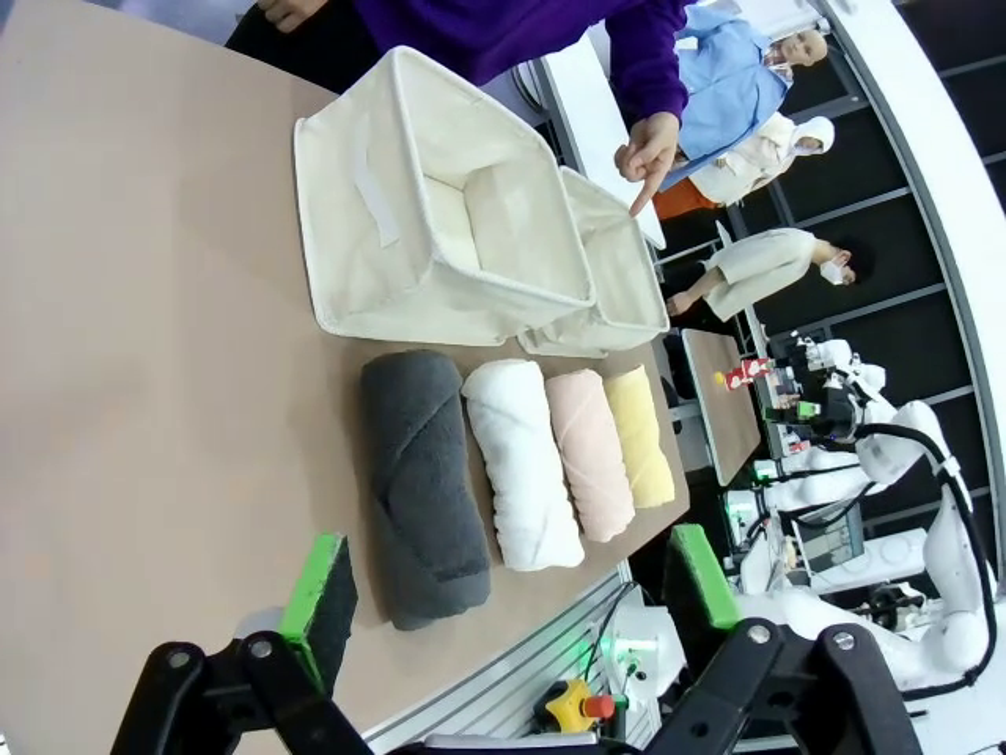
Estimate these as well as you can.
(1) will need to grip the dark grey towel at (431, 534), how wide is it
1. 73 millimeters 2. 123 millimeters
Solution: 1. 73 millimeters
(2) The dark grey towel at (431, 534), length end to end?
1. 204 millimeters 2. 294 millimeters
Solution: 1. 204 millimeters
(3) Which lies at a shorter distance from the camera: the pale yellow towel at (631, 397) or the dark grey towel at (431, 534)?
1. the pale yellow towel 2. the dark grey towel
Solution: 2. the dark grey towel
